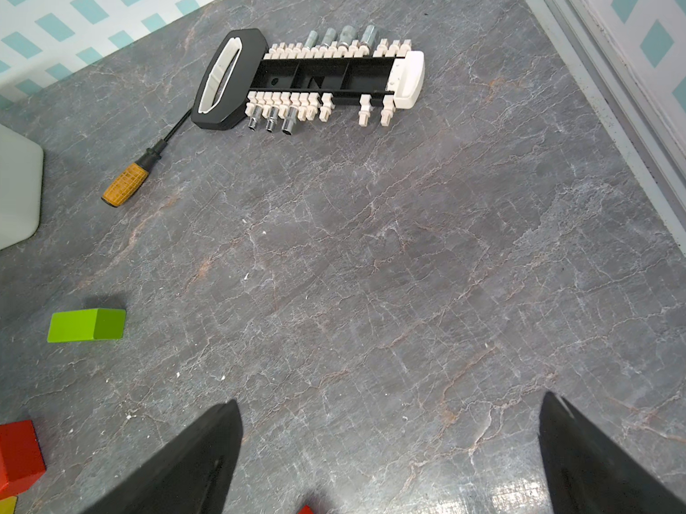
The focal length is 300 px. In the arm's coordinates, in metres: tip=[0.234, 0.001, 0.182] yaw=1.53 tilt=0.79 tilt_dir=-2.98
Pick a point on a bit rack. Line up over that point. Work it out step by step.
Bit rack: at (311, 78)
Going straight down, the gripper lands at: (421, 385)
Error right in the image ≈ -0.109 m
Error up in the image ≈ 0.297 m
Image right, in the arm's axes = (cos(yaw), sin(yaw)) = (cos(1.53), sin(1.53)) = (0.041, 0.999)
Image up, in the arm's axes = (-sin(yaw), cos(yaw)) = (-0.999, 0.041)
Move = error right × image right + error up × image up = -0.109 × (0.041, 0.999) + 0.297 × (-0.999, 0.041) = (-0.301, -0.097) m
Target = tip + move = (0.234, 0.001) + (-0.301, -0.097) = (-0.067, -0.096) m
Distance to move = √((-0.301)² + (-0.097)²) = 0.316 m
Lined up to begin with (within 0.02 m)? 0.316 ≥ 0.02, so no
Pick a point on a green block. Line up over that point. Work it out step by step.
Green block: at (86, 325)
Going straight down, the gripper lands at: (421, 385)
Error right in the image ≈ -0.336 m
Error up in the image ≈ 0.048 m
Image right, in the arm's axes = (cos(yaw), sin(yaw)) = (cos(1.53), sin(1.53)) = (0.041, 0.999)
Image up, in the arm's axes = (-sin(yaw), cos(yaw)) = (-0.999, 0.041)
Move = error right × image right + error up × image up = -0.336 × (0.041, 0.999) + 0.048 × (-0.999, 0.041) = (-0.062, -0.334) m
Target = tip + move = (0.234, 0.001) + (-0.062, -0.334) = (0.172, -0.333) m
Distance to move = √((-0.062)² + (-0.334)²) = 0.340 m
Lined up to begin with (within 0.02 m)? 0.340 ≥ 0.02, so no
